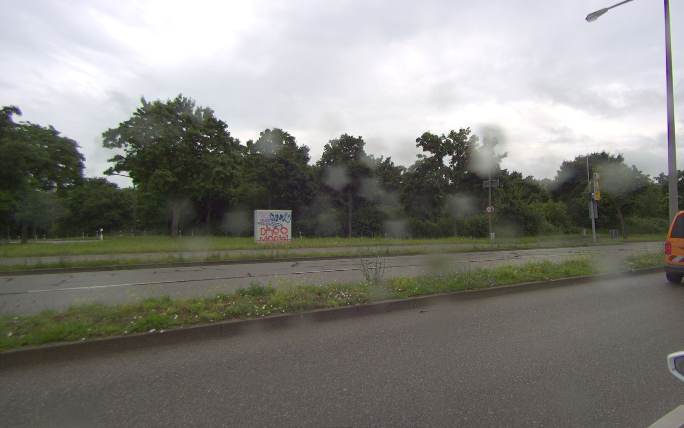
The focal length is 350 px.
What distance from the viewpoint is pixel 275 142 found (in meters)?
46.4

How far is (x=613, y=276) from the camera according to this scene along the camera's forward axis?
357 inches

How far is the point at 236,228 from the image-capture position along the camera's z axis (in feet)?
162

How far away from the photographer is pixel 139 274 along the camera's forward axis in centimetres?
946

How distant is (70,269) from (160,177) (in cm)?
2254

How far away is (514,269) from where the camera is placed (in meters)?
8.39

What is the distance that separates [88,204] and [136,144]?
57645 mm

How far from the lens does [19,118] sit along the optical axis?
2643cm

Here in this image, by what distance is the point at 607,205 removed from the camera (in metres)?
50.8

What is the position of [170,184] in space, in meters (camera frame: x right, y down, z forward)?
(-17.66, -3.10, 35.50)

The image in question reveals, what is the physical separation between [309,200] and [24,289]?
125 ft

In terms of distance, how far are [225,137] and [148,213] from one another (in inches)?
1473

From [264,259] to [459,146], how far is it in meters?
29.1

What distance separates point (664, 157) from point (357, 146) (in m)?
29.5

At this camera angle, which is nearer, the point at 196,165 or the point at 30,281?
the point at 30,281

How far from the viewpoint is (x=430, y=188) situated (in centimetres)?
4015

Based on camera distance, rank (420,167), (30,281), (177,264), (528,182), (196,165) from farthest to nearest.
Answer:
(528,182)
(420,167)
(196,165)
(177,264)
(30,281)

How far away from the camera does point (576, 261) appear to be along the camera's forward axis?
9364mm

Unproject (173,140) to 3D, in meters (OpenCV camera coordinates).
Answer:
(-15.88, -6.75, 32.53)

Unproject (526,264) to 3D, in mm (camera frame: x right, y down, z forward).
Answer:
(4396, 1108, 8508)

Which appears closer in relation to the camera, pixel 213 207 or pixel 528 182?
pixel 213 207

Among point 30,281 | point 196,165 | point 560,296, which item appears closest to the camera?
point 560,296

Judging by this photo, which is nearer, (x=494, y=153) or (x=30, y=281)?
(x=30, y=281)
